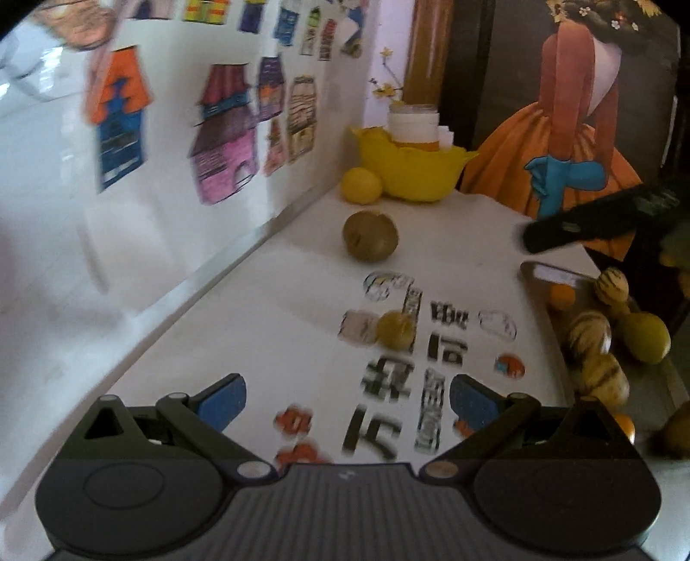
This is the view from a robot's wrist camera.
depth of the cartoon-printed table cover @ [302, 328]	241 millimeters.
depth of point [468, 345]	249 millimeters.
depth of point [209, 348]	208 millimeters.
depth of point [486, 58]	581 millimeters.
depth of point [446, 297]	301 millimeters.
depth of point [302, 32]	246 millimeters.
